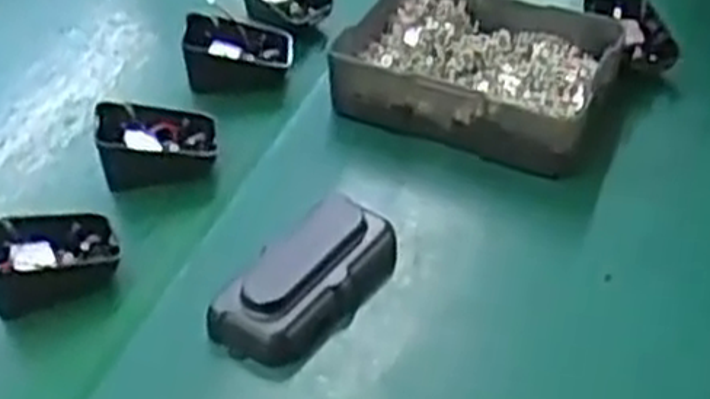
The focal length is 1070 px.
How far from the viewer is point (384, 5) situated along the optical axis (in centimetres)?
70.9

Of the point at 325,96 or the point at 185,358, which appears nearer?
the point at 185,358

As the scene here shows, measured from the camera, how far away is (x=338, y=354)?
0.53m

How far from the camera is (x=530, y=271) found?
57.3cm

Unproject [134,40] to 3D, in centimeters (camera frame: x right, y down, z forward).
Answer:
(-15.5, -11.3, 77.6)

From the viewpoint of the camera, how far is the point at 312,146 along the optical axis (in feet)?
2.12

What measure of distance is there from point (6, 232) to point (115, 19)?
272 mm

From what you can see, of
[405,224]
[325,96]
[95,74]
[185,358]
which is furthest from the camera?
[95,74]

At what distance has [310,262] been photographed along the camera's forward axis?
0.54m

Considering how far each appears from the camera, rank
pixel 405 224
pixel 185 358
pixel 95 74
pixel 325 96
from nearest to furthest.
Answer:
pixel 185 358 → pixel 405 224 → pixel 325 96 → pixel 95 74

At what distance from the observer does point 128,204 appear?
62.5cm

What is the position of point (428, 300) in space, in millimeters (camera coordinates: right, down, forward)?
(39, 53, 560)

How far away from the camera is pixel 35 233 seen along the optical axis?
0.58 meters

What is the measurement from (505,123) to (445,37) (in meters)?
0.11

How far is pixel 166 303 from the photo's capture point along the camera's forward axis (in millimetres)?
549

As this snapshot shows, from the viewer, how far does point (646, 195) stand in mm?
593

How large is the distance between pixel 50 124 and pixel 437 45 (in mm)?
253

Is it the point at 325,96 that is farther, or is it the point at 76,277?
the point at 325,96

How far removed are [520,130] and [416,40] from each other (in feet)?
0.40

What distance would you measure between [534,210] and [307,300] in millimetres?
155

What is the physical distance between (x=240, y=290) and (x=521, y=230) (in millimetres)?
165

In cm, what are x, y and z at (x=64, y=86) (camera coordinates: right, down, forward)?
(-19.2, -7.5, 73.2)

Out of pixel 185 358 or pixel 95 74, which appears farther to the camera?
pixel 95 74
